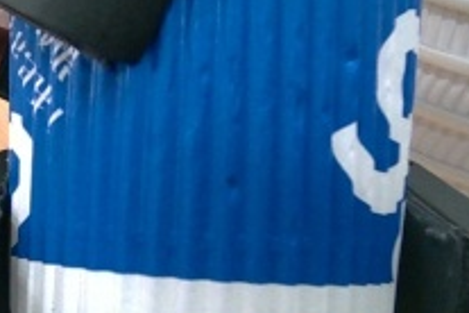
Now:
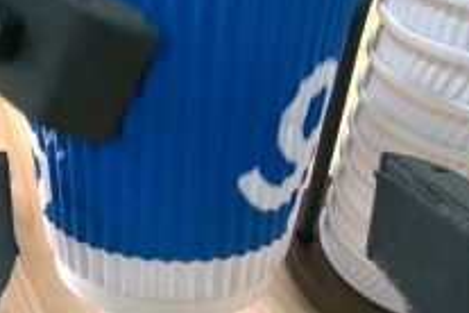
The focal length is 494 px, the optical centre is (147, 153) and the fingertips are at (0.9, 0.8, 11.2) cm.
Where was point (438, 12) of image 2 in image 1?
[446, 20]
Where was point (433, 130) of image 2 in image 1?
[444, 151]
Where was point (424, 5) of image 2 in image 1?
[431, 13]
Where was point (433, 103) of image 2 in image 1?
[442, 120]
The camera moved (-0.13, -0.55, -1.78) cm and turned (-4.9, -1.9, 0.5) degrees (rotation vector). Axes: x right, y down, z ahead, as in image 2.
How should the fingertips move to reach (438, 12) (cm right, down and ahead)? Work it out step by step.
Same point in image 1: (446, 20)
Lens distortion: small
With the camera's turn undone = (446, 20) rotated by (4.9, 1.9, -0.5) degrees = (476, -33)
Shift in y = -33 − 12 = -45 px
Pixels from centre = -33 − 153 = -186 px
Depth = (focal length × move down − pixels from centre × move ahead) ÷ shift = (494 × (-0.55) − (-186) × (-1.78)) ÷ (-45) = (-271.7 − 331.08) ÷ (-45) = -602.78 ÷ (-45) = 13.4 cm
Right of the camera = (x − centre x) × depth ÷ focal length = (438 − 147) × 13.4 ÷ 494 = 7.9 cm
Down from the camera = (y − centre y) × depth ÷ focal length = (12 − 153) × 13.4 ÷ 494 = -3.8 cm
From the fingertips = (right, down, depth) − fingertips = (7.9, -3.8, 13.4) − (0.9, 0.8, 11.2) = (7.0, -4.6, 2.2) cm
Between the fingers? no
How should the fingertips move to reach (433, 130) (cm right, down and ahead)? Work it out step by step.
Same point in image 1: (444, 151)
Lens distortion: small
With the camera's turn undone = (444, 151) rotated by (4.9, 1.9, -0.5) degrees = (468, 105)
Shift in x = 468 − 433 = 35 px
Pixels from centre = 468 − 147 = 321 px
Depth = (focal length × move right − pixels from centre × move ahead) ÷ shift = (494 × (-0.13) − 321 × (-1.78)) ÷ 35 = (-64.22 − (-571.38)) ÷ 35 = 507.16 ÷ 35 = 14.5 cm
Right of the camera = (x − centre x) × depth ÷ focal length = (433 − 147) × 14.5 ÷ 494 = 8.4 cm
Down from the camera = (y − centre y) × depth ÷ focal length = (130 − 153) × 14.5 ÷ 494 = -0.7 cm
From the fingertips = (right, down, depth) − fingertips = (8.4, -0.7, 14.5) − (0.9, 0.8, 11.2) = (7.5, -1.5, 3.3) cm
Between the fingers? no
